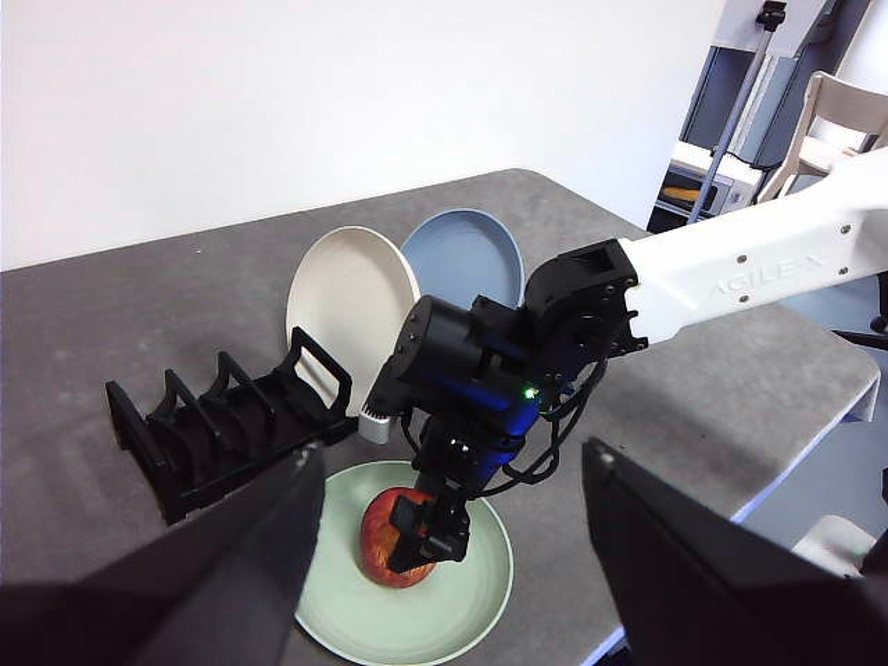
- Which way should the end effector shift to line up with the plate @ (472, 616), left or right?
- Right.
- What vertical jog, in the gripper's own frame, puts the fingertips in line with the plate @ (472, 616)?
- Down by 0.329 meters.
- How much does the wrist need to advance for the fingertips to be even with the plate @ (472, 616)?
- ~0.292 meters.
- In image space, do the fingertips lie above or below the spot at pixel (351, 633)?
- Above.
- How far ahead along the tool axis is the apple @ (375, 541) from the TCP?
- ~0.307 meters.
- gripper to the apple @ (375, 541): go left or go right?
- Left.
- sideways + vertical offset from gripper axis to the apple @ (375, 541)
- Left by 0.064 meters / down by 0.267 meters.
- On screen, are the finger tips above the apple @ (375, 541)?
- Yes.
